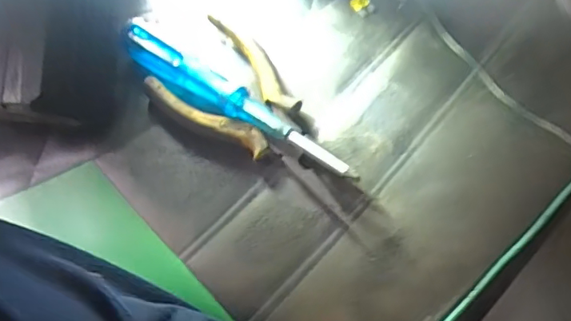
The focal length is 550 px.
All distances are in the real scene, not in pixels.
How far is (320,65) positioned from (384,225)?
124 mm

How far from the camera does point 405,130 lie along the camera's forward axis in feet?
1.188

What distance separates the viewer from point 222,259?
35.2 cm

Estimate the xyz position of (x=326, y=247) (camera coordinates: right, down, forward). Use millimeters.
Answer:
(26, 55, 343)

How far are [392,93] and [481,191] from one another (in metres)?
0.086

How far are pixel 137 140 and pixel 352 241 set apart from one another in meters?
0.161

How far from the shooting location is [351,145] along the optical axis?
0.361m

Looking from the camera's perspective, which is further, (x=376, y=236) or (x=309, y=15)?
(x=309, y=15)

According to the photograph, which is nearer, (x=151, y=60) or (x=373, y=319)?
(x=373, y=319)

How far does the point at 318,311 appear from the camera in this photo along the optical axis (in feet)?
1.126

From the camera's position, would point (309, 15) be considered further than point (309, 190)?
Yes

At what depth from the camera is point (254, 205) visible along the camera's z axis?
35.4 centimetres

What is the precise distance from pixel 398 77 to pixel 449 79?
0.034 m

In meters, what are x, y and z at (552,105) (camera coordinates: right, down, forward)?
(0.187, -0.038, 0.386)

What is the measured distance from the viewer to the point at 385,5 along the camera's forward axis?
1.300 ft

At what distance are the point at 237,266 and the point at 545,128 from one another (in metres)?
0.218

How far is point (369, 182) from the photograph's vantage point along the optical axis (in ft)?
1.159

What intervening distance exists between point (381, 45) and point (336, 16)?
4.0cm

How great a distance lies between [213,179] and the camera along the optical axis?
1.184ft

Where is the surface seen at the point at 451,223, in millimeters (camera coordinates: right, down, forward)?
(104, 39, 343)

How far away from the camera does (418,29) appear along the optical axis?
1.275 ft
